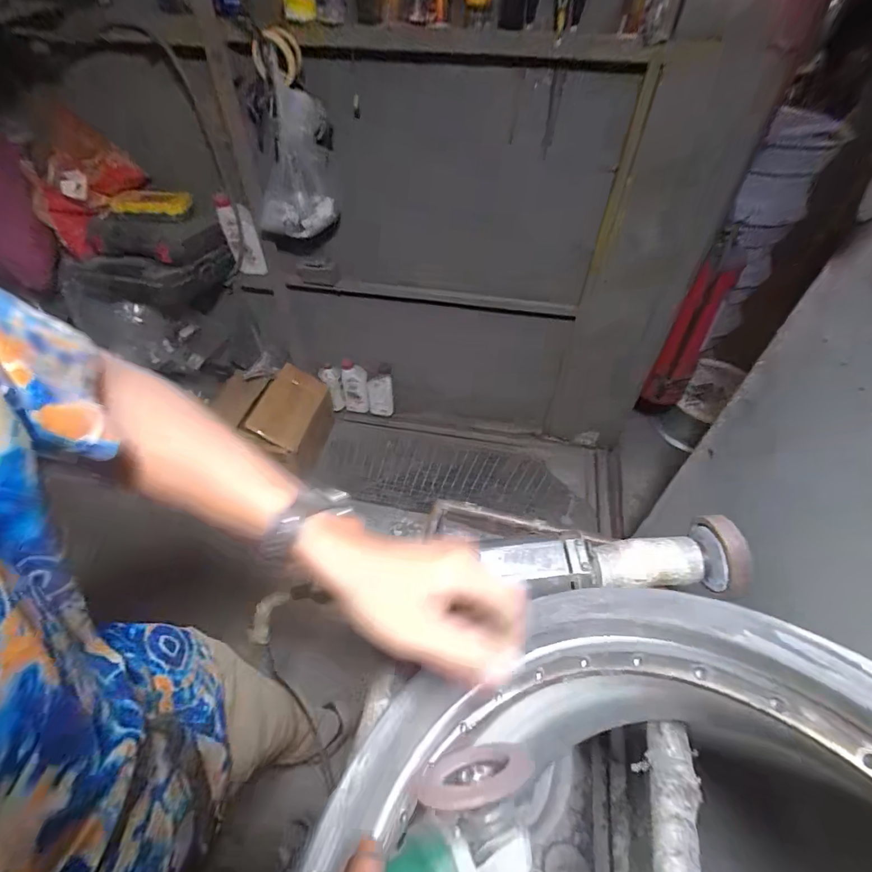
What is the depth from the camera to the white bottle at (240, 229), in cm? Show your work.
Opposite edges: (223, 193), (256, 276)
Actual size across the line of sight ≈ 26.7 cm
Size in pixels = √((256 − 223)² + (276 − 193)²) = 89 px
Focal length ≈ 440 px
Depth = focal length × actual size ÷ size in pixels = 440 × 26.7 ÷ 89 = 132.0 cm
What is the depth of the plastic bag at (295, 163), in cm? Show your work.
Opposite edges: (310, 95), (295, 240)
Actual size across the line of sight ≈ 38.6 cm
Size in pixels = √((310 − 295)² + (240 − 95)²) = 146 px
Depth = focal length × actual size ÷ size in pixels = 440 × 38.6 ÷ 146 = 116.3 cm
